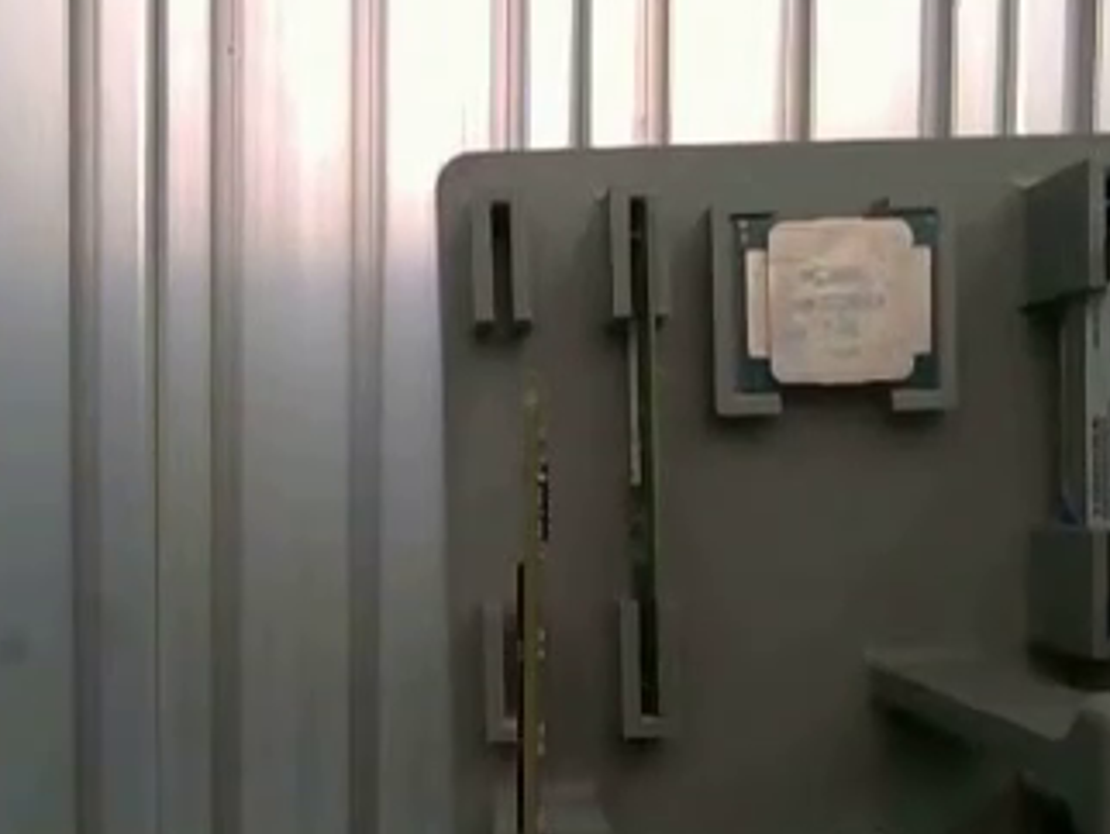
> will need to grip the processor chip near column 849, row 277, how wide is it
I need it in cm. Reply in plain English.
I'd say 4.4 cm.
> What depth would a depth sensor at the camera report for the processor chip near column 849, row 277? I need it in cm. Reply in plain English.
Around 35.4 cm.
